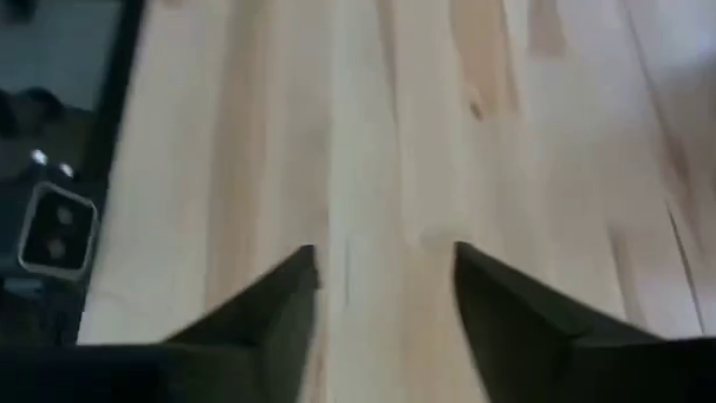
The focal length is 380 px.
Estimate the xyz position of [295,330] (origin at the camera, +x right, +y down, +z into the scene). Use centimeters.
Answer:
(-1.3, 2.7, 8.1)

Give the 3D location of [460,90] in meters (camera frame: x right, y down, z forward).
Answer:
(0.073, -0.079, 0.276)

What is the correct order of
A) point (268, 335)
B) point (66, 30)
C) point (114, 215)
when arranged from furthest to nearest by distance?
point (66, 30)
point (114, 215)
point (268, 335)

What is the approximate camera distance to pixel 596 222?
25.1cm

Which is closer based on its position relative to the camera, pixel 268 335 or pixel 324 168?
pixel 268 335

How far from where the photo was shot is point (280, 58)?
28.0cm

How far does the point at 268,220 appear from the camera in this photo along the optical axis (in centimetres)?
24.5

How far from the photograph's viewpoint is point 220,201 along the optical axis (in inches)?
9.73

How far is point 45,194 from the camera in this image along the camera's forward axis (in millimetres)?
194

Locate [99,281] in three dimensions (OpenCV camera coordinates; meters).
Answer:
(-0.157, 0.049, 0.231)

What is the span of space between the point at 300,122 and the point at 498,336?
0.703 ft

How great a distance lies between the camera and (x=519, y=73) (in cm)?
28.1

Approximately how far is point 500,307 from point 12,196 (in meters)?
0.228

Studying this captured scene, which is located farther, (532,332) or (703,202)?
(703,202)

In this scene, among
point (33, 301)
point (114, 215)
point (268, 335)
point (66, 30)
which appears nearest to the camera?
point (268, 335)

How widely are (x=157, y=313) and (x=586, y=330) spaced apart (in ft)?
0.764

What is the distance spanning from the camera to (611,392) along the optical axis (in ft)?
0.162

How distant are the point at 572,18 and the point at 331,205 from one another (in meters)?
0.239

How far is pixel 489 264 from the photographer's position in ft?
0.297

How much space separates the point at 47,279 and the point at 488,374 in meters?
0.220

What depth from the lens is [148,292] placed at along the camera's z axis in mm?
231

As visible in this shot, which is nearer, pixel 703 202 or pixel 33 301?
pixel 33 301

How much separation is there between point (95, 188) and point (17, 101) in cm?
9.5
